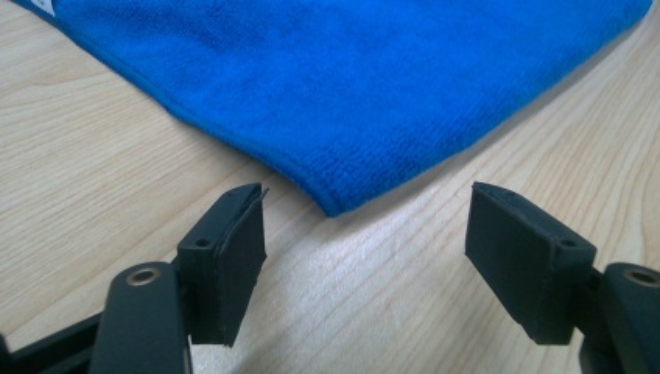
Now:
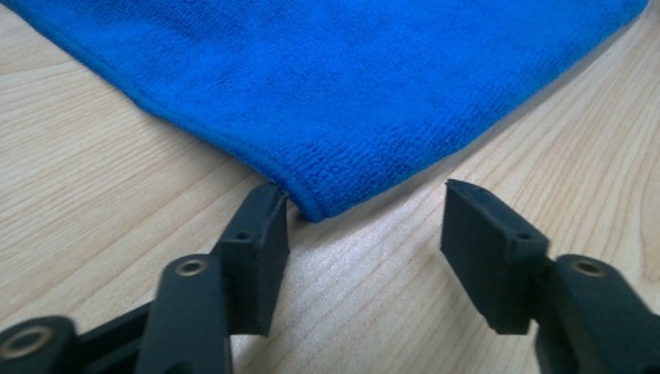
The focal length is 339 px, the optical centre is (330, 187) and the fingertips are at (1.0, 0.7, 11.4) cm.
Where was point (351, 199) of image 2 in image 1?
[365, 195]
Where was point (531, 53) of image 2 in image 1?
[535, 57]
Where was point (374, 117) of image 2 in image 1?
[385, 119]
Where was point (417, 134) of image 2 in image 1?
[426, 134]
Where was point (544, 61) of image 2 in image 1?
[547, 65]
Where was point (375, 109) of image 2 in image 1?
[387, 111]
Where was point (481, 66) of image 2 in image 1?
[487, 69]
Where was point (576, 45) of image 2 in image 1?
[578, 50]
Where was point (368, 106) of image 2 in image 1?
[379, 108]
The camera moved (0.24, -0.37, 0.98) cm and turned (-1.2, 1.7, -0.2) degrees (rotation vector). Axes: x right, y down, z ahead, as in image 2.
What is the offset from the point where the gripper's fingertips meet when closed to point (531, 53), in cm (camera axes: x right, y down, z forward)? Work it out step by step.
In image 1: (535, 57)
Lens distortion: small
Corrected for the turn = (535, 57) rotated by (1.2, -1.7, 0.2) degrees = (524, 52)
Disparity in x = 524 - 531 = -7 px, too small to triangulate
Depth ~ 15.1 cm
Right of the camera ~ 9.1 cm
Down from the camera ~ -6.0 cm
From the fingertips = (right, down, depth) - fingertips = (9.1, -6.0, 15.1) - (1.0, 0.7, 11.4) = (8.1, -6.7, 3.7) cm
Between the fingers? no
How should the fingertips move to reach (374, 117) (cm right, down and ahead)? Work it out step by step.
In image 1: (385, 119)
Lens distortion: small
Corrected for the turn = (385, 119) rotated by (1.2, -1.7, 0.2) degrees = (375, 112)
Disparity in y = 112 - 117 = -5 px, too small to triangulate
Depth ~ 11.8 cm
Right of the camera = (x - centre x) * depth / focal length = (374 - 330) * 11.8 / 339 = 1.5 cm
Down from the camera = (y - centre y) * depth / focal length = (117 - 187) * 11.8 / 339 = -2.4 cm
From the fingertips = (right, down, depth) - fingertips = (1.5, -2.4, 11.8) - (1.0, 0.7, 11.4) = (0.5, -3.1, 0.4) cm
Between the fingers? no
